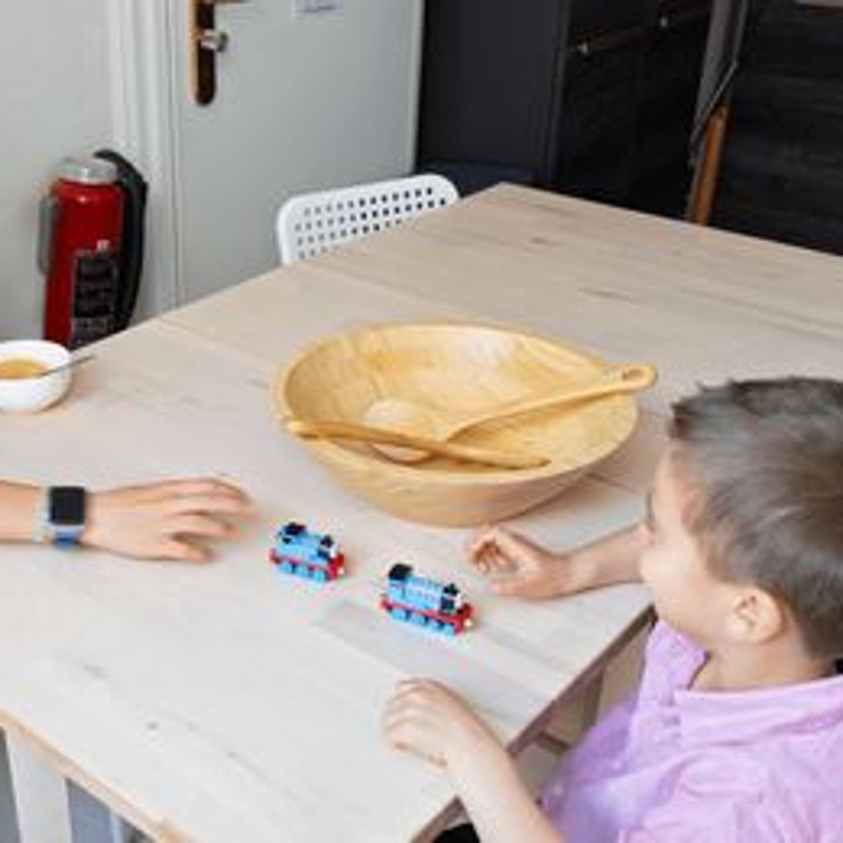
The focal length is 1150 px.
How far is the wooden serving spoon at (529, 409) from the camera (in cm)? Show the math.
Opposite edges: (384, 458), (654, 370)
True span parallel to the image plane ≈ 29.3 cm
Span in pixels = sqrt((654 - 384)^2 + (458 - 370)^2) = 284 px
Distance = focal length * true span / span in pixels = 1150 * 29.3 / 284 = 118.6 cm
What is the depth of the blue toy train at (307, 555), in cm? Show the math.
Opposite edges: (270, 547), (345, 569)
True span parallel to the image plane ≈ 7.0 cm
Span in pixels = sqrt((345 - 270)^2 + (569 - 547)^2) = 78 px
Distance = focal length * true span / span in pixels = 1150 * 7.0 / 78 = 103.2 cm
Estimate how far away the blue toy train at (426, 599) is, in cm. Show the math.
Opposite edges: (382, 586), (473, 617)
True span parallel to the image plane ≈ 8.1 cm
Span in pixels = sqrt((473 - 382)^2 + (617 - 586)^2) = 96 px
Distance = focal length * true span / span in pixels = 1150 * 8.1 / 96 = 97.0 cm
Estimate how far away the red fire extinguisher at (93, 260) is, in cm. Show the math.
Opposite edges: (96, 151), (84, 345)
True span parallel to the image plane ≈ 37.5 cm
Span in pixels = sqrt((96 - 84)^2 + (345 - 151)^2) = 194 px
Distance = focal length * true span / span in pixels = 1150 * 37.5 / 194 = 222.3 cm
